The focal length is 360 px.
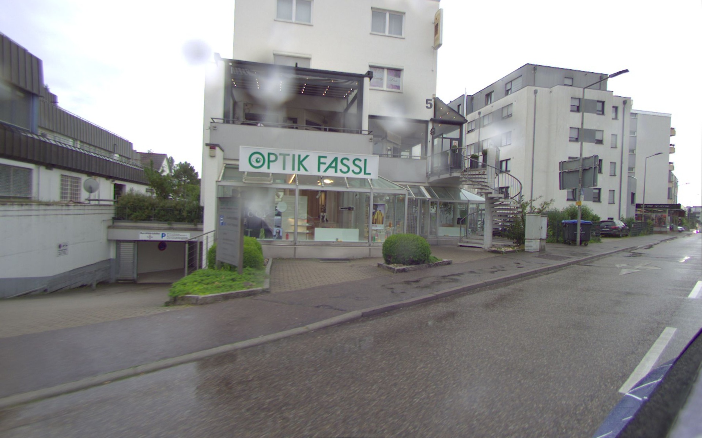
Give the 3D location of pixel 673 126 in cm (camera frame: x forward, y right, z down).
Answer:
(5800, 5231, -1365)

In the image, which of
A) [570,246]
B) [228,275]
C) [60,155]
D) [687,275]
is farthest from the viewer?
[60,155]

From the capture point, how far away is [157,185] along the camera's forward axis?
21895mm

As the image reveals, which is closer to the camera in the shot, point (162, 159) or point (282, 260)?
point (282, 260)

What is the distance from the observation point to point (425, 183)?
20037mm

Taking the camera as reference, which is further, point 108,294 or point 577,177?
point 577,177

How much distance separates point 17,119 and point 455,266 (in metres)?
22.4

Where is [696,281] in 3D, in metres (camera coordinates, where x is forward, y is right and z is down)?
(9.03, 8.71, 1.59)

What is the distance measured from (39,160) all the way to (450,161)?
2193 cm

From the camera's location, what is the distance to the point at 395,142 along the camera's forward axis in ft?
76.1

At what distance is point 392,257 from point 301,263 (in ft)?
9.47

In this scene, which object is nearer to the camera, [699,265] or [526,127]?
[699,265]

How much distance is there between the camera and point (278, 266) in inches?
389

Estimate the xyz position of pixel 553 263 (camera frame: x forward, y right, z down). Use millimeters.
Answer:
(11491, 6543, 1478)

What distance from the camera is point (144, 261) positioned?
74.1ft

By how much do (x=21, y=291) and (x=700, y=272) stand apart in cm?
2142

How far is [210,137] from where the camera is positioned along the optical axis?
1296 cm

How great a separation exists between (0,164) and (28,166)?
5.62ft

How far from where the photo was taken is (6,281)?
38.3 ft

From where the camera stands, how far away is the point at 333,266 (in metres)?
10.2

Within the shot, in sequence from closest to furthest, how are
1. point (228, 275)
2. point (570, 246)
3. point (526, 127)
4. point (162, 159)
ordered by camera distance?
point (228, 275)
point (570, 246)
point (526, 127)
point (162, 159)

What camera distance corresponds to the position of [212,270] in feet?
26.8

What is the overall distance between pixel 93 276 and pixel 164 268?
6.23 meters
